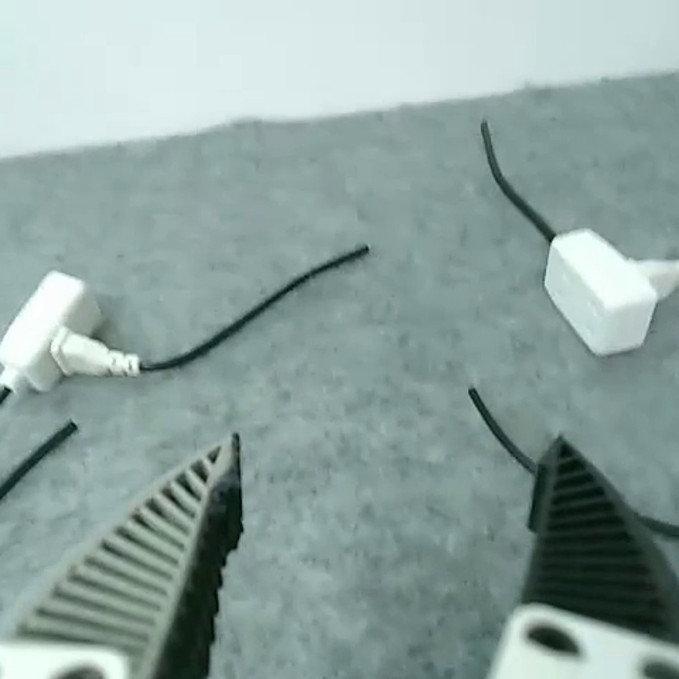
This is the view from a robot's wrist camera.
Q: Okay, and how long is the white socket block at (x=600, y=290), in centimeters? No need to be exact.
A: approx. 6 cm
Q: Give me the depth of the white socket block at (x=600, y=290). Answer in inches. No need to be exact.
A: approx. 10 in
